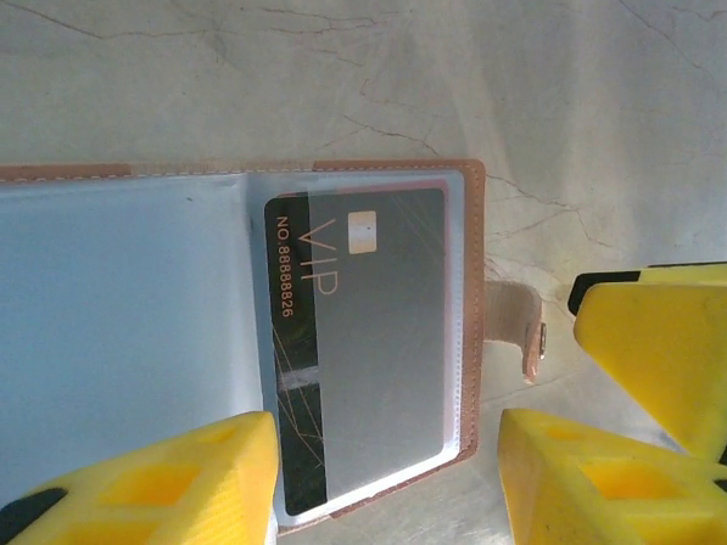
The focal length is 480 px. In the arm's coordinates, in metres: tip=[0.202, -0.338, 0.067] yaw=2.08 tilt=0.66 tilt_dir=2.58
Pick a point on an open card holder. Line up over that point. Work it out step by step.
Open card holder: pixel (123, 302)
Going straight down, the gripper lands at: (304, 374)
Gap right in the picture: about -0.039 m
Gap up in the picture: about 0.026 m
Picture right, in the arm's axes = (cos(yaw), sin(yaw)) = (cos(2.08), sin(2.08)) = (-0.487, 0.873)
Picture up, in the arm's axes = (-sin(yaw), cos(yaw)) = (-0.873, -0.487)
Move = gap right * picture right + gap up * picture up = -0.039 * (-0.487, 0.873) + 0.026 * (-0.873, -0.487) = (-0.004, -0.047) m
Target = tip + move = (0.202, -0.338) + (-0.004, -0.047) = (0.198, -0.385) m
Length of the move = sqrt((-0.004)^2 + (-0.047)^2) = 0.047 m
Lined up already (within 0.02 m)? 0.047 >= 0.02, so no
